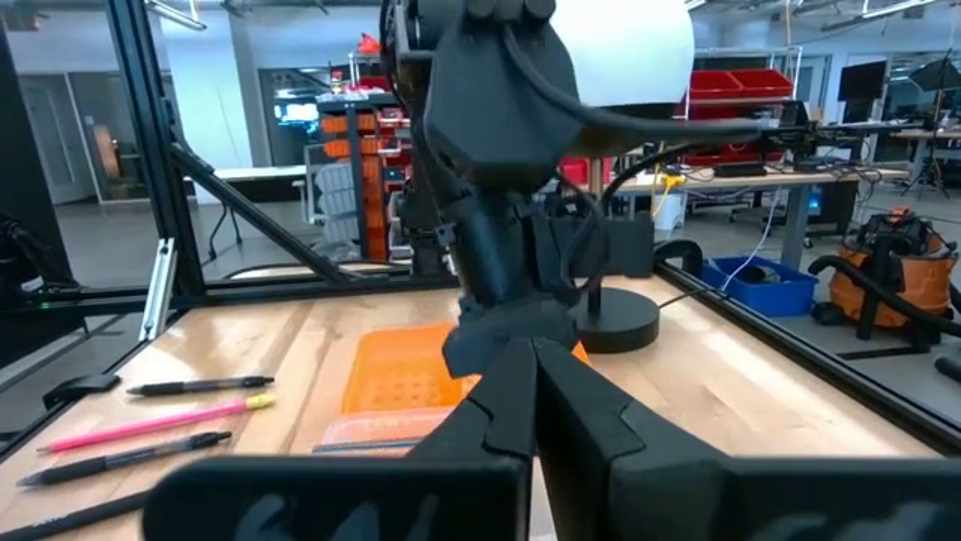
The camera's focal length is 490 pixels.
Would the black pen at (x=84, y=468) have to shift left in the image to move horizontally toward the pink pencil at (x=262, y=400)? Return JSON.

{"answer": "no"}

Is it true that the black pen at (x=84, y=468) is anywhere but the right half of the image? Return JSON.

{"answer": "yes"}

